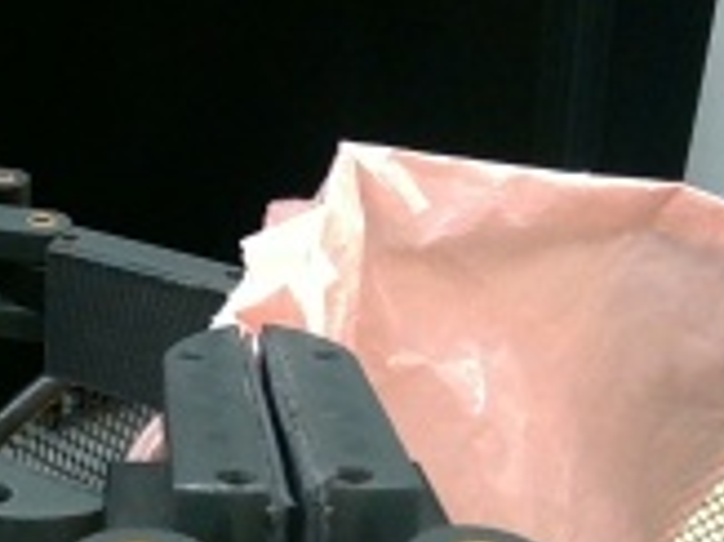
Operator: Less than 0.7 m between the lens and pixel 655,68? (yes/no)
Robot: No.
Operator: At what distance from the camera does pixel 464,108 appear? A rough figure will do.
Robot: 1.8 m.
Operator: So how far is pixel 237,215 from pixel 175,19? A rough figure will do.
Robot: 0.3 m.
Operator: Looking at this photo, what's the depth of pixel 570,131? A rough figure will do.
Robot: 1.7 m.
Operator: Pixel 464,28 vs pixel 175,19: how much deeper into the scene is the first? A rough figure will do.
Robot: 0.3 m.
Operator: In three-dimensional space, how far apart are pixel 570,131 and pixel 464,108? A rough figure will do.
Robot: 0.2 m.
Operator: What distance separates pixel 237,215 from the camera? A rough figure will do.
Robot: 1.6 m.
